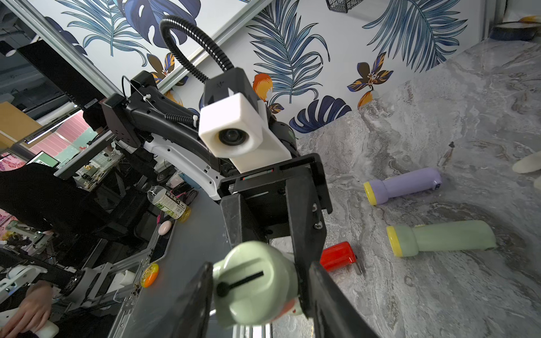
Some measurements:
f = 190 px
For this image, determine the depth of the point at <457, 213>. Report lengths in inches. Around 12.4 inches.
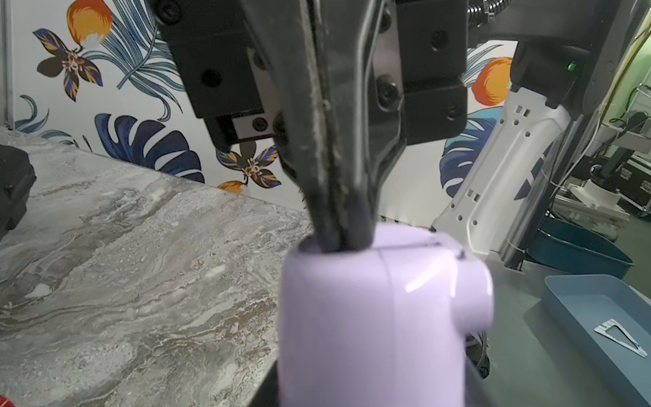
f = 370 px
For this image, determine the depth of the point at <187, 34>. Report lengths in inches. Around 5.3 inches.
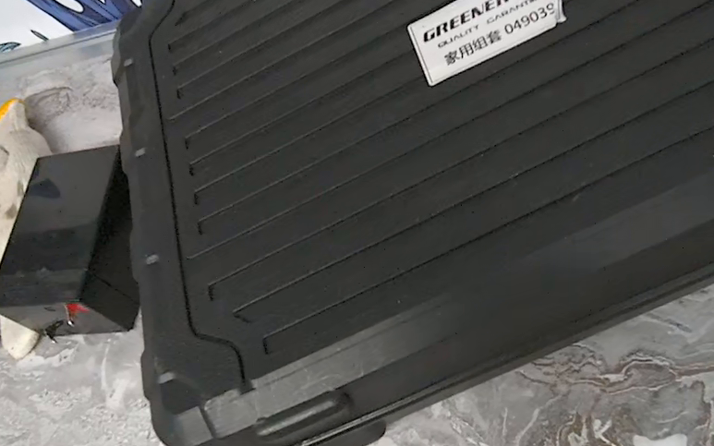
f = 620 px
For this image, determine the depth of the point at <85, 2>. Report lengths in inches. Around 22.8 inches.
